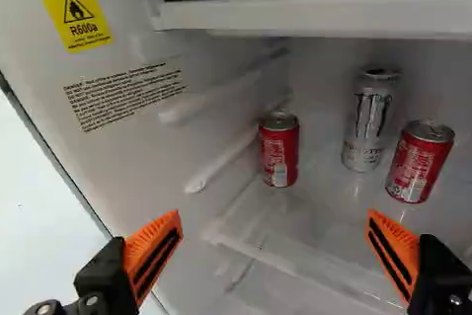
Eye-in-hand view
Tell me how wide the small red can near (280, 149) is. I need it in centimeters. 5 cm
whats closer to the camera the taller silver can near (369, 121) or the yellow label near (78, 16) the yellow label
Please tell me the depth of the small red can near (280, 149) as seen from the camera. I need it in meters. 0.32 m
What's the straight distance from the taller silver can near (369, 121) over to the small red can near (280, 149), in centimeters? 13 cm
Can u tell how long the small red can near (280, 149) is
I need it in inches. 4 in
